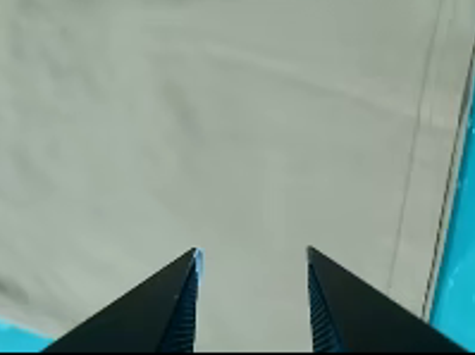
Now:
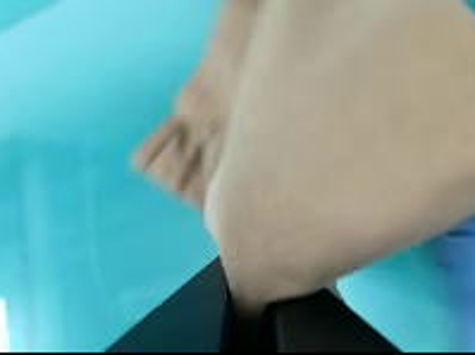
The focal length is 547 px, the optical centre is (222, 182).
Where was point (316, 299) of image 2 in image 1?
on the gripper
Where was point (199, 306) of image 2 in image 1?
on the gripper
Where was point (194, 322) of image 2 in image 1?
on the gripper
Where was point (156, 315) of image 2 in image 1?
on the gripper
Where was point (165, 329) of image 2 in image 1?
on the gripper
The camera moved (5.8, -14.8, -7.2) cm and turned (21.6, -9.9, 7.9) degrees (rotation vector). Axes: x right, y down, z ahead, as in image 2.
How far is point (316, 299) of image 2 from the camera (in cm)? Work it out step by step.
Match in image 1: it moves with the camera, so can't triangulate
Depth ≈ 12.6 cm
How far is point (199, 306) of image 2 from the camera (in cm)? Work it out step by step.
Match in image 1: it moves with the camera, so can't triangulate
Depth ≈ 12.4 cm
